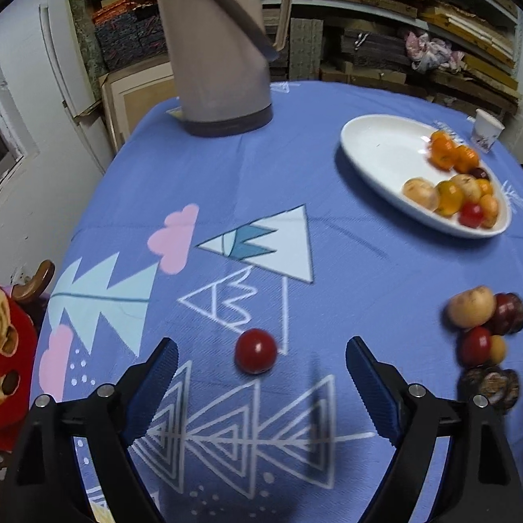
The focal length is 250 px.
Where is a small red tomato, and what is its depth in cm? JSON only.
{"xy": [470, 217], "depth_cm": 19.7}
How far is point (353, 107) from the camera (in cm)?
38.4
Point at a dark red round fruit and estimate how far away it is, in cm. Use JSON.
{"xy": [256, 349], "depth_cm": 15.4}
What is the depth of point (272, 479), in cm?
12.7
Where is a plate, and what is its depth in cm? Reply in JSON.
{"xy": [385, 147], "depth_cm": 29.8}
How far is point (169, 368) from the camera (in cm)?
10.4
